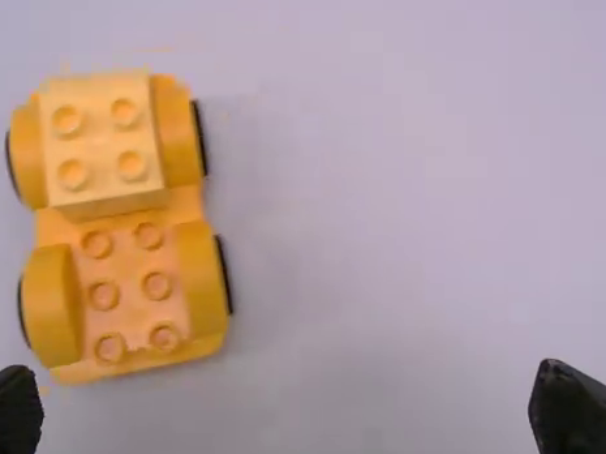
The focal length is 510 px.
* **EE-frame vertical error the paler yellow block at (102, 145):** up by 2.4 cm
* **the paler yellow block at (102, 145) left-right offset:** left by 5.2 cm
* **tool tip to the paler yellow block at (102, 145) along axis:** 6.7 cm
